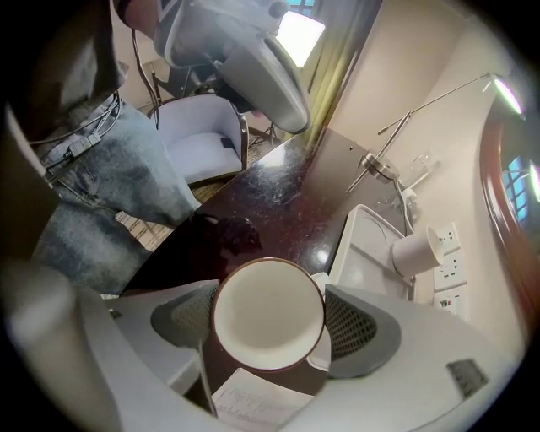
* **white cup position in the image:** (268, 315)
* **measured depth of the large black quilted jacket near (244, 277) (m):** not found
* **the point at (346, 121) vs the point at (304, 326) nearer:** point at (304, 326)
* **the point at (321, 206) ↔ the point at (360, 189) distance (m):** 0.183
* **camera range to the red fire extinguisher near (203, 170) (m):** not in frame
